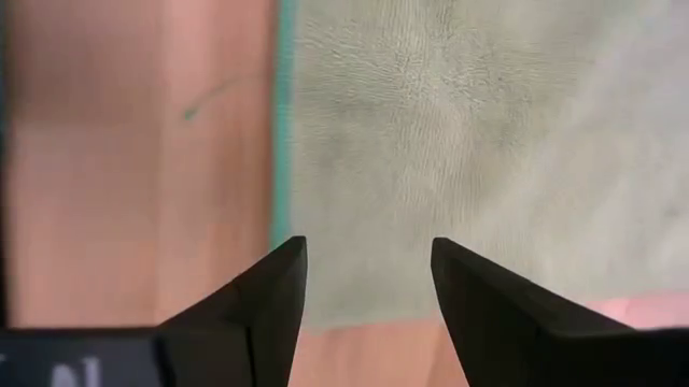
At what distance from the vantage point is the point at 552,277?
0.20 m

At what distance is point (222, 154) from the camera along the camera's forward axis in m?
0.14

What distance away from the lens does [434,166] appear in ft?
0.54

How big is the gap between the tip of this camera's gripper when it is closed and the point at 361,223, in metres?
0.05

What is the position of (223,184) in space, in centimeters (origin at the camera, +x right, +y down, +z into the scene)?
(-4.9, -0.3, 14.1)

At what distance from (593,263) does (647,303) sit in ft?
0.21

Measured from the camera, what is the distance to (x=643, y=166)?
198 mm

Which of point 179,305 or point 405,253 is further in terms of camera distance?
point 405,253

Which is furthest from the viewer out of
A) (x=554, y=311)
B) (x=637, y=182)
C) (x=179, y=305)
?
(x=637, y=182)

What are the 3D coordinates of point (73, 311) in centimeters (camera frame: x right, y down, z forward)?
(-10.8, 4.8, 13.9)

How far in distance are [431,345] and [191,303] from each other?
12.6 cm

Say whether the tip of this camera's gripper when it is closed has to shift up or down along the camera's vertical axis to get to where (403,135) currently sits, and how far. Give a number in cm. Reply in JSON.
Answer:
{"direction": "up", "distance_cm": 4.3}

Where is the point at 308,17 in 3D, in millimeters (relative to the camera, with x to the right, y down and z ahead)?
(-14, -66, 133)

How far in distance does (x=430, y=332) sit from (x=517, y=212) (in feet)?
0.26

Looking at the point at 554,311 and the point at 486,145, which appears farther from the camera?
the point at 486,145

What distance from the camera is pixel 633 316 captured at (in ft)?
0.76

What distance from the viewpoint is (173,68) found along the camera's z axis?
0.412 ft

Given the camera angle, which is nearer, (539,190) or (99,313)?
(99,313)

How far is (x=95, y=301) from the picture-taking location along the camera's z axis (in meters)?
0.14

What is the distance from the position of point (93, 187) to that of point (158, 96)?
42 millimetres

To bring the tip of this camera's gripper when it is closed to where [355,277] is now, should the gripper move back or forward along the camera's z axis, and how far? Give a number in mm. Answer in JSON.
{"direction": "forward", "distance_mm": 59}

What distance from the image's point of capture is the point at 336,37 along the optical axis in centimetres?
13.7

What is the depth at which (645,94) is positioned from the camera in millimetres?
185

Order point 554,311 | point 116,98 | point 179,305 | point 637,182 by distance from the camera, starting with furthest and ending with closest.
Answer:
point 637,182
point 179,305
point 116,98
point 554,311

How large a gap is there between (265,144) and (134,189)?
0.05m

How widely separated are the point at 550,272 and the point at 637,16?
138 millimetres

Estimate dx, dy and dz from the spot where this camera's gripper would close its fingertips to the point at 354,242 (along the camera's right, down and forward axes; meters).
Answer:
(-0.006, 0.005, 0.054)
